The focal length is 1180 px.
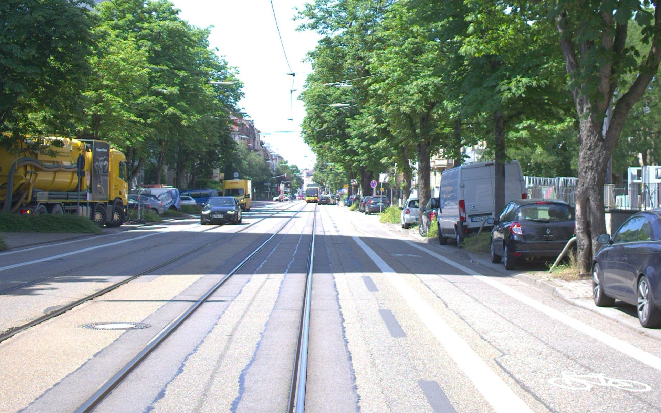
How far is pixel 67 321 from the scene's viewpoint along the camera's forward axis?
13453 millimetres

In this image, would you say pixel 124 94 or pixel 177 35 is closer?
pixel 124 94

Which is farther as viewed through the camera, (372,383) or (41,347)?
(41,347)

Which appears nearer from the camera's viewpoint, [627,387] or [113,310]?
[627,387]

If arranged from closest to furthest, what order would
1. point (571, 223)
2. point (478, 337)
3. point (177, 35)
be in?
point (478, 337), point (571, 223), point (177, 35)

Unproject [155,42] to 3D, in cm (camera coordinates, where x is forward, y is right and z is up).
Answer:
(7200, -1055, 969)

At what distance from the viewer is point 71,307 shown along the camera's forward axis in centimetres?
1536

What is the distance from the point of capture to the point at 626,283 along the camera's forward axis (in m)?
15.8

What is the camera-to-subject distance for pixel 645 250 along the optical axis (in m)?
14.8

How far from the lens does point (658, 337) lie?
44.8 ft

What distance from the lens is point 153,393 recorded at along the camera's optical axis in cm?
891

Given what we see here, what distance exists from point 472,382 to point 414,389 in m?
0.69

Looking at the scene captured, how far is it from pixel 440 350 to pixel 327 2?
4196 cm

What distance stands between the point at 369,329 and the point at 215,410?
519 centimetres

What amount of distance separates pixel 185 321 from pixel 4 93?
30070 mm

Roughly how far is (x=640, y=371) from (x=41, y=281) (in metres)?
11.9

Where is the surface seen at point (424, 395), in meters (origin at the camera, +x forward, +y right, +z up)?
(8.88, 0.72, -1.45)

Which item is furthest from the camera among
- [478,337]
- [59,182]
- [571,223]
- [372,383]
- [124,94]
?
[124,94]

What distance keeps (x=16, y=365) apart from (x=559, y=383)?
15.1ft

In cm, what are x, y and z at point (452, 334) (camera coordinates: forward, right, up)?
(1287, 136, -143)

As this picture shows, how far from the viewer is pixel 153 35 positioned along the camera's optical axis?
74.1 meters

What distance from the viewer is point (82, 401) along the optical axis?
8521mm

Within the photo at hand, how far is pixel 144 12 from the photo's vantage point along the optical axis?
74390 millimetres
